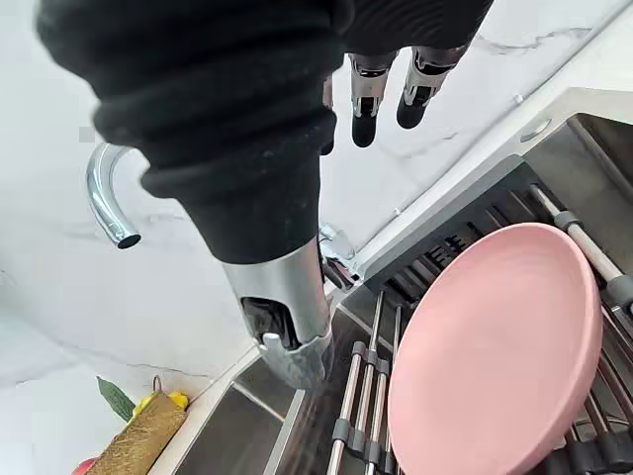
1. How far back from the lens is the spot at (211,172)? Measure in inches.
About 1.9 inches.
2. what's the real distance the spot at (374,16) to the spot at (330,229)
Measure in inches.
About 19.0 inches.
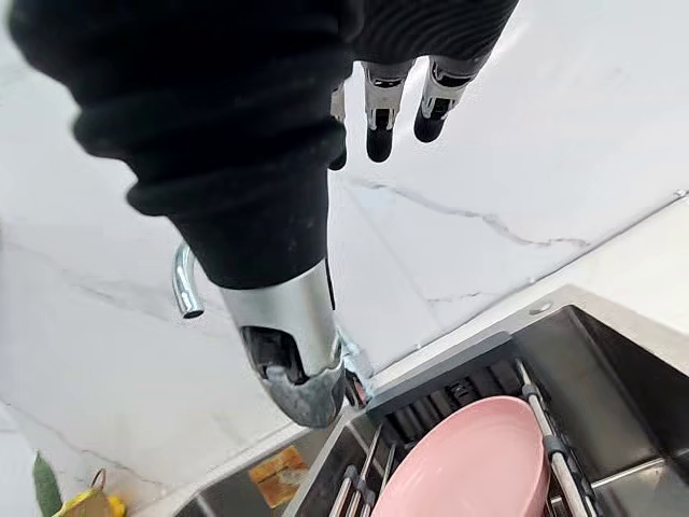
3. How far back from the lens is the spot at (65,413)? Measure in inches.
About 28.4 inches.
4. what's the real distance the spot at (441,402) to the spot at (465,108)
Measure in inches.
About 17.3 inches.
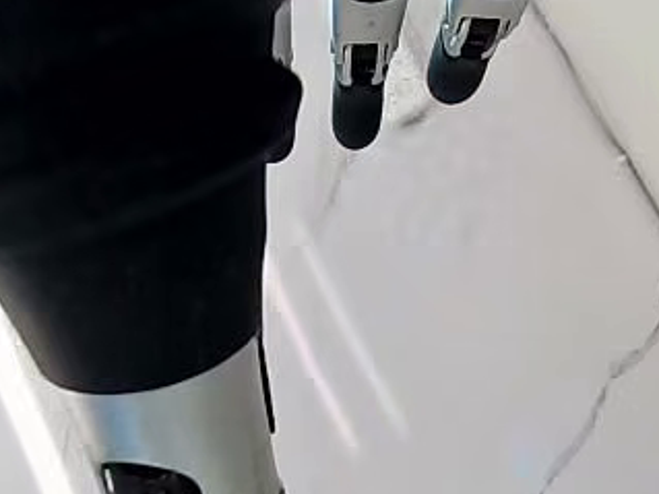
5. How far back from the lens is the spot at (414,187)? Measure in inches.
About 26.2 inches.
6. what's the real distance the spot at (414,187) to the spot at (356,240)
Measure in inches.
About 3.0 inches.
